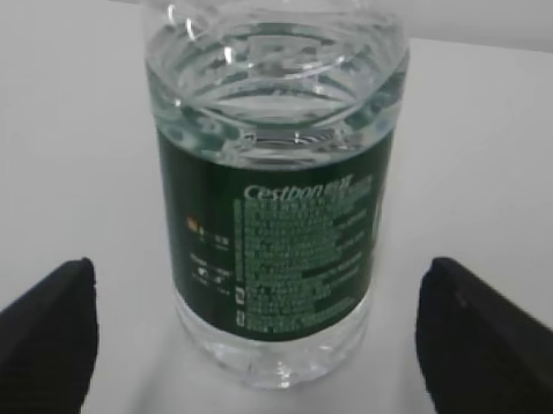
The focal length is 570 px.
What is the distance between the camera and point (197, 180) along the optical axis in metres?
0.125

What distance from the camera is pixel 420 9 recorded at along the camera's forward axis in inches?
14.34

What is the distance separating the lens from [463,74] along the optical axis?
0.314 m

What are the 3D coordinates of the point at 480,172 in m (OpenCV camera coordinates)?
(0.087, -0.015, 0.246)

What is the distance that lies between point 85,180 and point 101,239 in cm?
4.0

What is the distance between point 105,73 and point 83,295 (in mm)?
232

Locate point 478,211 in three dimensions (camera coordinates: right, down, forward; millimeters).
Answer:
(79, 1, 227)

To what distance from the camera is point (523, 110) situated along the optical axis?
285mm

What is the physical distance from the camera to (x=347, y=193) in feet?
0.411

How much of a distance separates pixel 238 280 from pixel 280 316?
0.59 inches

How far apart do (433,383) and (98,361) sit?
0.333 feet

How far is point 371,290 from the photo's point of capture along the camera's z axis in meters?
0.195

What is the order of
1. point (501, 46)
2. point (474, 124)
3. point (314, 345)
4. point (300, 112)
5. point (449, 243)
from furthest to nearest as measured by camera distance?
point (501, 46) > point (474, 124) > point (449, 243) > point (314, 345) > point (300, 112)

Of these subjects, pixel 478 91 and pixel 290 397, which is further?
pixel 478 91

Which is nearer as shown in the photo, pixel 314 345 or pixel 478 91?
pixel 314 345

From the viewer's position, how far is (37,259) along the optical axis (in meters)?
0.204

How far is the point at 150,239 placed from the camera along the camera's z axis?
21.2 cm

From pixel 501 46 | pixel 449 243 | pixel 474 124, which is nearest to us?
pixel 449 243

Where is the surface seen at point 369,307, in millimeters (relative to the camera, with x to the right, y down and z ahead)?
(30, 32, 189)

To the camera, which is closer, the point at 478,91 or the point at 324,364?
the point at 324,364

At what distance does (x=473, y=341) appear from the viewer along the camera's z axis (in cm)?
9.8

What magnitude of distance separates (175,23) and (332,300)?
11.15 inches

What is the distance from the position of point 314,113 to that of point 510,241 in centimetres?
13.0
